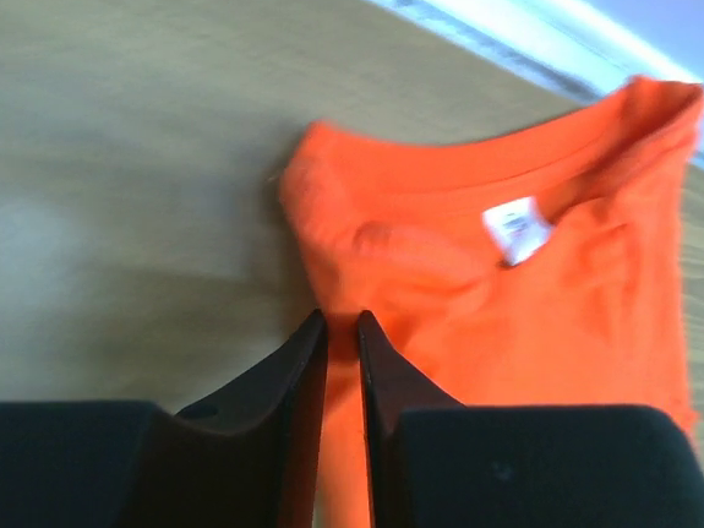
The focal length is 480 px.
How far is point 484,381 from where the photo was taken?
19.8 cm

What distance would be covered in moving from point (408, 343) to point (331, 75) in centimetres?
9.9

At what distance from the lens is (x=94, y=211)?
137mm

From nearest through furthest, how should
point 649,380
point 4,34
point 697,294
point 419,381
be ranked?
point 419,381, point 4,34, point 649,380, point 697,294

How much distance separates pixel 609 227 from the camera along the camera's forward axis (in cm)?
22.0

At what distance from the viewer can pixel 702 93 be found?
8.64 inches

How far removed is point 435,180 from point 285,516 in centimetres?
13.9

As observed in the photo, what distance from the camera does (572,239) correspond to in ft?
0.707

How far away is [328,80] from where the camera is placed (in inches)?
6.49

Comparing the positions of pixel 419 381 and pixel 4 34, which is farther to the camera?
pixel 4 34

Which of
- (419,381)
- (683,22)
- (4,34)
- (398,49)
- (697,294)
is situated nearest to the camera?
(419,381)

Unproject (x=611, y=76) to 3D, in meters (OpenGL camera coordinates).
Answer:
(0.131, 0.095, -0.238)

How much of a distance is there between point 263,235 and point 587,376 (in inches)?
6.78

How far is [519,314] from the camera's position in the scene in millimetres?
206

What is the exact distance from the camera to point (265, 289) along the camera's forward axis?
0.529ft

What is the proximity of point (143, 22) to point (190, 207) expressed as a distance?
5.5 centimetres

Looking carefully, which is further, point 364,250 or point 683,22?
point 683,22

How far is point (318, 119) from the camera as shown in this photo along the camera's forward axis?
16.4 cm

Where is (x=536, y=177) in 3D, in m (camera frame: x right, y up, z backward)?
(0.080, 0.038, -0.206)

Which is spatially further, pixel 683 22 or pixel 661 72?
pixel 661 72

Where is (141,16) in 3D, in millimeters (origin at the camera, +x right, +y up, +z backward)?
(-61, 72, -138)

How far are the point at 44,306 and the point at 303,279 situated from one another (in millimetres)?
77

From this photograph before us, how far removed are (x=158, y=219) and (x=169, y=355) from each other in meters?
0.042
